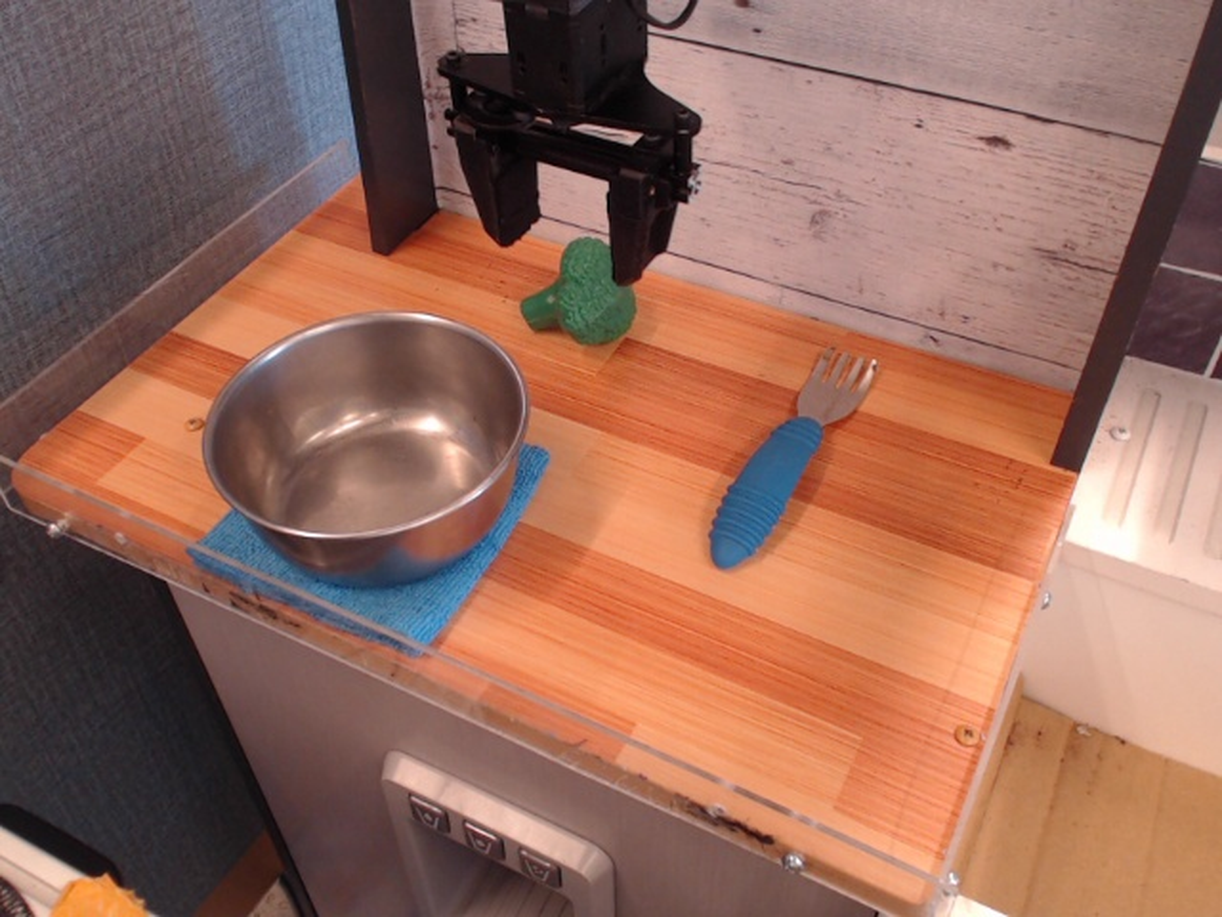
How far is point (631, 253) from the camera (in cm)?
40.9
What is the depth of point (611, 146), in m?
0.402
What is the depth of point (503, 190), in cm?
43.2
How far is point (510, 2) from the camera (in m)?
0.367
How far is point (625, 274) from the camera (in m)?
0.419
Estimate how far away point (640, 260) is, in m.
0.413
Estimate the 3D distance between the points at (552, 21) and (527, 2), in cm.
1.0
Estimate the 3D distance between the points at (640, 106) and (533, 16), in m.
0.045
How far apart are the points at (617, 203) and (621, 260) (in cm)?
2.5
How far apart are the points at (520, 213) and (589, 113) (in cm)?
7.3
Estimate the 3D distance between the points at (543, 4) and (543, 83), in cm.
2.7
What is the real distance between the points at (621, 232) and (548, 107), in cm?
4.8
